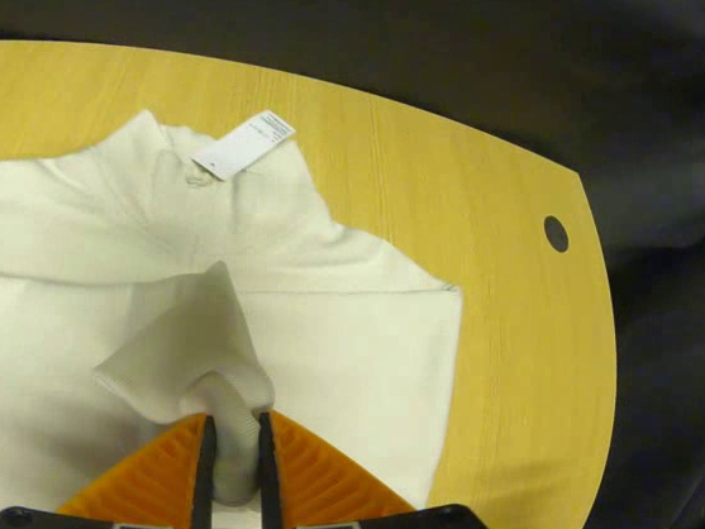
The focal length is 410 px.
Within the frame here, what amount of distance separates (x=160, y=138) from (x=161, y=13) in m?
0.14

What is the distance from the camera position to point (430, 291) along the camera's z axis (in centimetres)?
33.7

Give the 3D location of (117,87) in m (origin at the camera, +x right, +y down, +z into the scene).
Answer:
(-0.206, -0.188, 0.292)

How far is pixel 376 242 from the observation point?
330mm

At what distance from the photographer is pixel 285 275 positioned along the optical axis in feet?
0.93

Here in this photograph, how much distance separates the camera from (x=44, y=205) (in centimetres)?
23.0

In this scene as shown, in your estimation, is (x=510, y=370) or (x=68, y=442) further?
(x=510, y=370)

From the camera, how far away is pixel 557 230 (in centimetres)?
49.5

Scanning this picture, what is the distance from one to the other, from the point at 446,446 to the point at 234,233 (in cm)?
26.4

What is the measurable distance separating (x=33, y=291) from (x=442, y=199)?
1.229 feet

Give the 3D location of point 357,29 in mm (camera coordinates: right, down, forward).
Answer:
(19, -241, 315)

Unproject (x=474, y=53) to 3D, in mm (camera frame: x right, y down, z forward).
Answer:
(139, -234, 349)

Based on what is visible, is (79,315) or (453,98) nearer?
(79,315)

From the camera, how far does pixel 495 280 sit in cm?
40.2

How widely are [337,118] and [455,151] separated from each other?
152 millimetres

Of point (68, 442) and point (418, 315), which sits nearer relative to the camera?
point (68, 442)

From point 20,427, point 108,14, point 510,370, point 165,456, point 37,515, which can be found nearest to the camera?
point 37,515

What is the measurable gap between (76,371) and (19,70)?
1.118 feet

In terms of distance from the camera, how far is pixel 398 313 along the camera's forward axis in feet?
1.03

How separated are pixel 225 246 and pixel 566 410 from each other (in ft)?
1.42

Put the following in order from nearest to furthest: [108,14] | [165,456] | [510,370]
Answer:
[165,456]
[108,14]
[510,370]

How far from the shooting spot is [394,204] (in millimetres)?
368

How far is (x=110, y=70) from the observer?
0.29m
